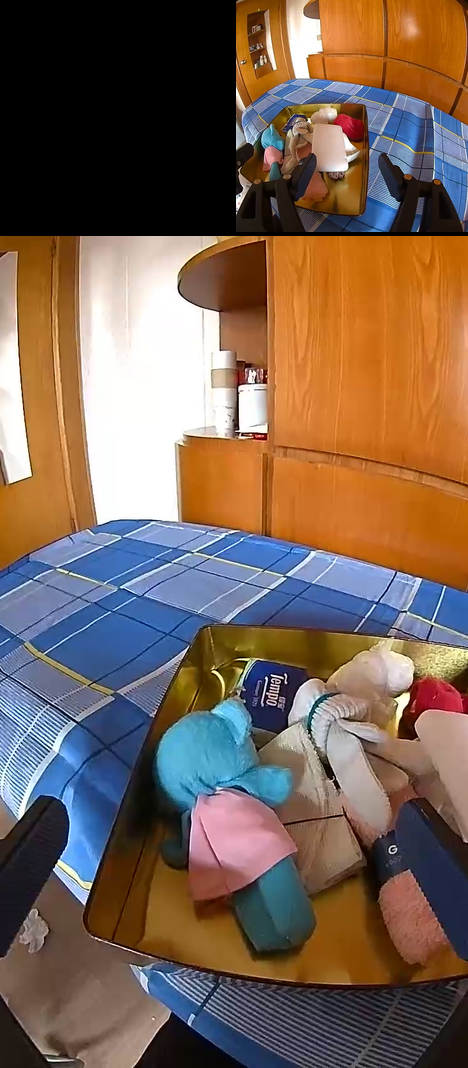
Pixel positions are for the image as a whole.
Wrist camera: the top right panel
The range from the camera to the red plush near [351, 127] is 27.5 cm.
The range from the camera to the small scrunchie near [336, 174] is 17.7 cm.
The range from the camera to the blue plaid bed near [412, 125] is 30.9 cm.
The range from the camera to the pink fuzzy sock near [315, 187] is 14.7 cm.
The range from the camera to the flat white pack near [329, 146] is 17.8 cm.
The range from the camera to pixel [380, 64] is 46.7 cm.
